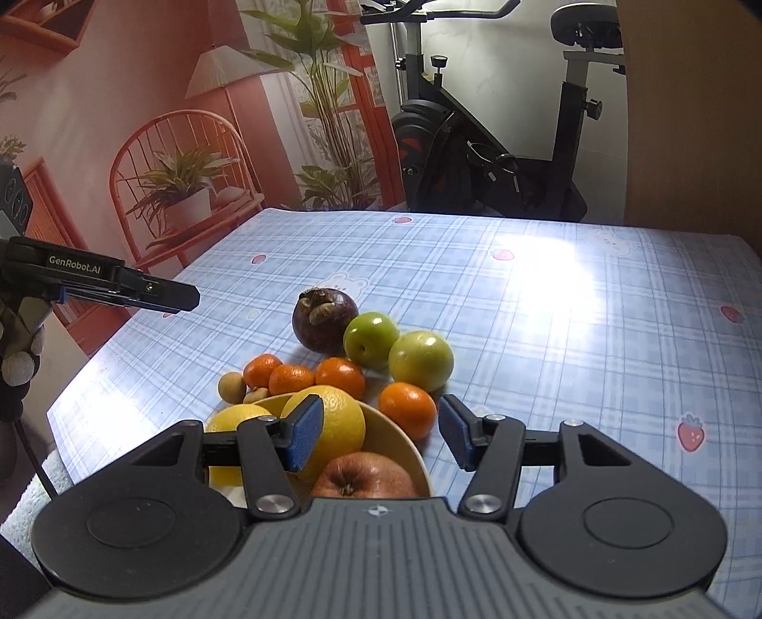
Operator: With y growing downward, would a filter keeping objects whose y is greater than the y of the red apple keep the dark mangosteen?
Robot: No.
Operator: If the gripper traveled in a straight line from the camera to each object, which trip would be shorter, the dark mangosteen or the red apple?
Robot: The red apple.
